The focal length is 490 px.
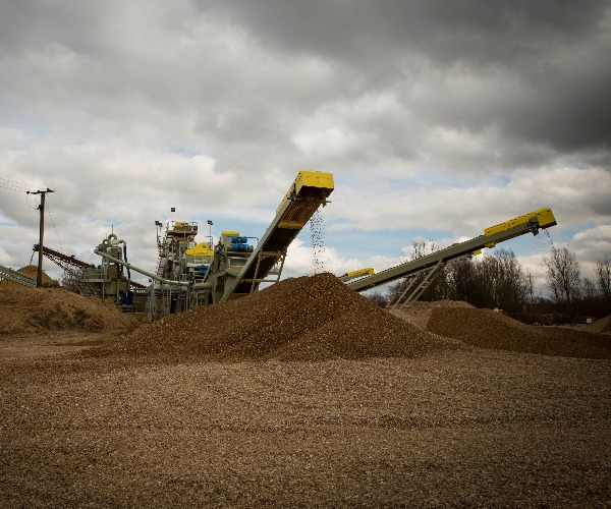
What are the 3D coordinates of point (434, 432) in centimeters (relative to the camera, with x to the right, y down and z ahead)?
(121, 167, 466)

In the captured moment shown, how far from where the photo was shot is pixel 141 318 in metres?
25.2

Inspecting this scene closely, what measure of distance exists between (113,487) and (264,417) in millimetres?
2023

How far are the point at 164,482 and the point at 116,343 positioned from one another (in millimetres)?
7980

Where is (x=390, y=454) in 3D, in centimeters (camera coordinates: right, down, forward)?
(67, 158, 391)

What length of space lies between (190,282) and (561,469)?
17879 mm

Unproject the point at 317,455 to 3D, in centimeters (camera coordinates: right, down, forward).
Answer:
(9, 159, 392)

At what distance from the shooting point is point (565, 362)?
8844 millimetres

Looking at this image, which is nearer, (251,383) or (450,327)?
(251,383)

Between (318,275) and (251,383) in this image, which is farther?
(318,275)

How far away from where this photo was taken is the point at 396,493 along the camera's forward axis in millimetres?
3146

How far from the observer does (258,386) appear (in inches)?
255

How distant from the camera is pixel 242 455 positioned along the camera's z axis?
3.96 m

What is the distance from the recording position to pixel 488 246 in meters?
14.2

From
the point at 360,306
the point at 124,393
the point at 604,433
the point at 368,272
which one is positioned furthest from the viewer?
the point at 368,272

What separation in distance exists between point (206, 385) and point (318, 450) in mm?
2784

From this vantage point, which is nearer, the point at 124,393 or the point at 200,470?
the point at 200,470

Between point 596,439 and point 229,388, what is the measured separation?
4028mm

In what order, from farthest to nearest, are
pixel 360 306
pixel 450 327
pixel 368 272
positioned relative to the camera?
pixel 368 272 > pixel 450 327 > pixel 360 306

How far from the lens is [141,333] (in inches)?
432

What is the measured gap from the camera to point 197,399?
5812mm

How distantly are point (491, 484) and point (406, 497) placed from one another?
24.5 inches

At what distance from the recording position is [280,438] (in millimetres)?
4480
